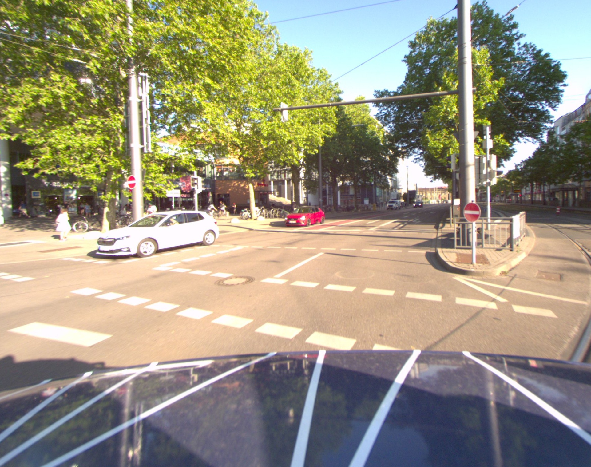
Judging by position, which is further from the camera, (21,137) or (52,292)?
(21,137)

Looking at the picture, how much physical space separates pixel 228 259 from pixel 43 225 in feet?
82.4

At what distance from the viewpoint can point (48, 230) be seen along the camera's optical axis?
2204 cm

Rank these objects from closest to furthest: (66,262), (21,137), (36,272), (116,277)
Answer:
(116,277), (36,272), (66,262), (21,137)

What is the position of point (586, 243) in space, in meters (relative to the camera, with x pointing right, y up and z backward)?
(11.54, -0.42, -10.04)

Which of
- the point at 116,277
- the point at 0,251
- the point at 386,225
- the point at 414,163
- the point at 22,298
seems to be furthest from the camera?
the point at 414,163

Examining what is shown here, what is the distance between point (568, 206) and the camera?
3622cm

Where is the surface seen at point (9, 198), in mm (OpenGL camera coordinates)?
(-27738, 3562, -30201)

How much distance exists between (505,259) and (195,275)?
26.0 ft

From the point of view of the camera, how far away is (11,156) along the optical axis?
30166 mm

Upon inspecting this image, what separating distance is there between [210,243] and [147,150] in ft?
18.2

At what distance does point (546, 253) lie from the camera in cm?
831

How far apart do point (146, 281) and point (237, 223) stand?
1687 centimetres

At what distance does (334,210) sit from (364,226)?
2459 cm

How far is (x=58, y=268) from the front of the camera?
9103mm

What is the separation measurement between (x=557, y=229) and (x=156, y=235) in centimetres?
2053

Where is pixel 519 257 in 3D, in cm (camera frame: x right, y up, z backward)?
(658, -72, -765)

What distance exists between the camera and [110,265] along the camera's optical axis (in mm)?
9248

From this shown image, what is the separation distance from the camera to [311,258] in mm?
8609

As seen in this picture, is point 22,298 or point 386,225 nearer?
point 22,298

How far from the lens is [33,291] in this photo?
6.56 metres

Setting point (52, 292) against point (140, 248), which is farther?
point (140, 248)

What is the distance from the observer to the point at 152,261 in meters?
9.62
